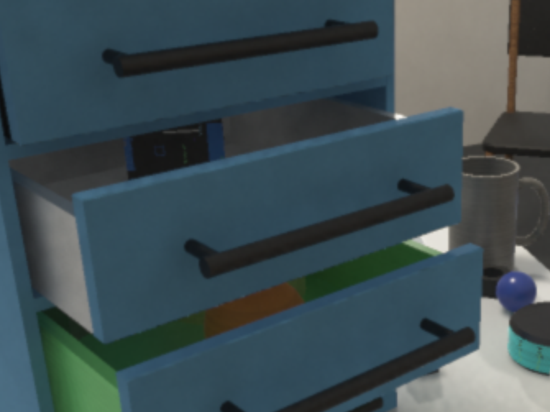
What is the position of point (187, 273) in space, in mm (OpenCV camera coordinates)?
(-44, 35, 486)

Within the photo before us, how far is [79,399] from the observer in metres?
0.528

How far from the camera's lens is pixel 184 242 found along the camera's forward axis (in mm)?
480

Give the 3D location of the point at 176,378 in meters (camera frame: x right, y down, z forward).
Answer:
(-0.050, 0.088, 0.472)

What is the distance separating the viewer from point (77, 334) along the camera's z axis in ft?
2.167

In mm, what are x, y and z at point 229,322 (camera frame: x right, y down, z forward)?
(-28, 72, 570)

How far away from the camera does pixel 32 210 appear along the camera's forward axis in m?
0.510

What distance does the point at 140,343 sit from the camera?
65.1cm

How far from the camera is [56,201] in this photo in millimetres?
486

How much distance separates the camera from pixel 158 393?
468 millimetres

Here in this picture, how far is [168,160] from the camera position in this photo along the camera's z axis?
599 mm

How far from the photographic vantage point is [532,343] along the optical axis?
2.467ft
